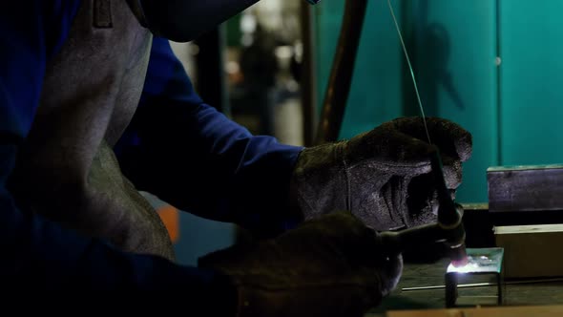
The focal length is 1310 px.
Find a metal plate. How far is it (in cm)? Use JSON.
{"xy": [481, 262], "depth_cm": 176.6}
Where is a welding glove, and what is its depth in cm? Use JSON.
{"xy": [381, 173], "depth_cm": 187.6}
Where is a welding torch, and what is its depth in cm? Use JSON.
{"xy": [437, 229], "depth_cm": 161.0}
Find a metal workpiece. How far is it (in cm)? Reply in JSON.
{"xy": [473, 269], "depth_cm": 174.3}
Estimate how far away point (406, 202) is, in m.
1.899
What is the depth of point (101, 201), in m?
1.744
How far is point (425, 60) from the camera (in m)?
2.687
